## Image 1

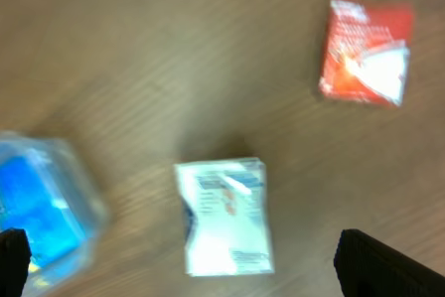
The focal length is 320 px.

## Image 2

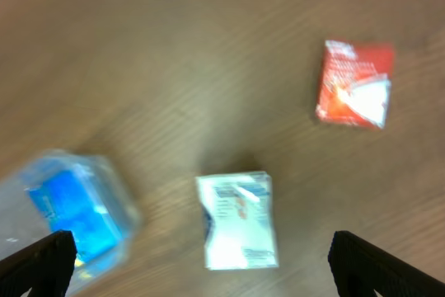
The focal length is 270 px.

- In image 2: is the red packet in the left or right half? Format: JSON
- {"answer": "right"}
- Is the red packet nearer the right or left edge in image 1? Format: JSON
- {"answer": "right"}
